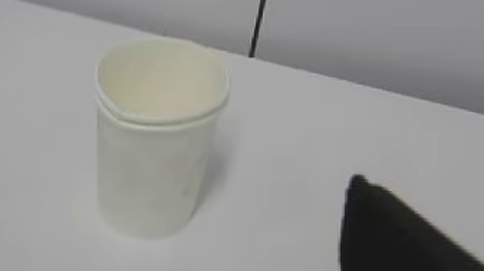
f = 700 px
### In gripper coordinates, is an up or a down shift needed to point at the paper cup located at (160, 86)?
down

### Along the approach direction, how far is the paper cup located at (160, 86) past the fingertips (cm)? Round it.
25 cm

